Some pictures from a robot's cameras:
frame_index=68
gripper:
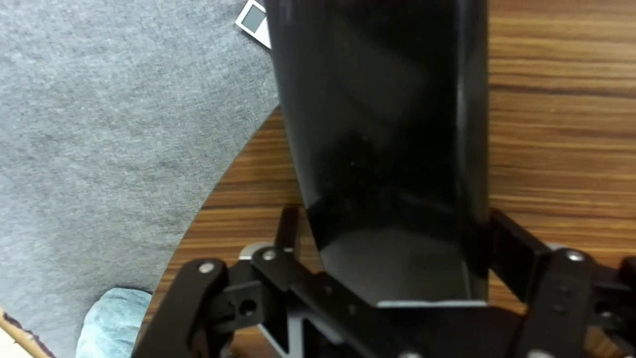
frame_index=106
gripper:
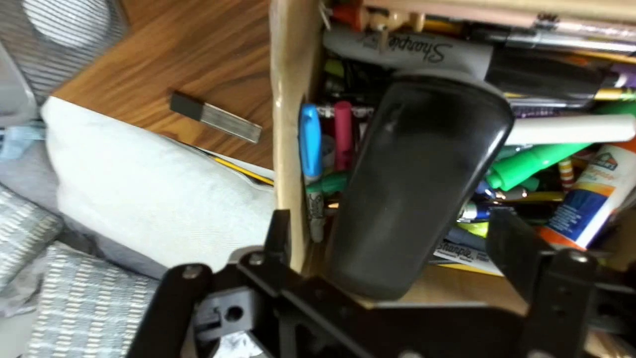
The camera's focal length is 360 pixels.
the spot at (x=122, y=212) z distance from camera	29.0 in.
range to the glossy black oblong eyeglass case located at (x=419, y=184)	6.9 in.
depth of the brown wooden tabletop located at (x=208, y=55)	10.0 in.
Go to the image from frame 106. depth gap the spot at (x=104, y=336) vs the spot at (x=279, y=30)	26.7 in.
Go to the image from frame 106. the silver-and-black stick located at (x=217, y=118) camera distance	10.9 in.
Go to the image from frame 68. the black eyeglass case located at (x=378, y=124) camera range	4.5 in.
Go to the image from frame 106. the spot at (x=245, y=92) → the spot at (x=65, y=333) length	33.2 in.
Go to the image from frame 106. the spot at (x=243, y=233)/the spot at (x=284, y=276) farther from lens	The spot at (x=243, y=233).
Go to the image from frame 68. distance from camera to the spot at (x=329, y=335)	3.2 in.
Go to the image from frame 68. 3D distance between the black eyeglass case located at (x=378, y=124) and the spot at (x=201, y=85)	21.9 in.
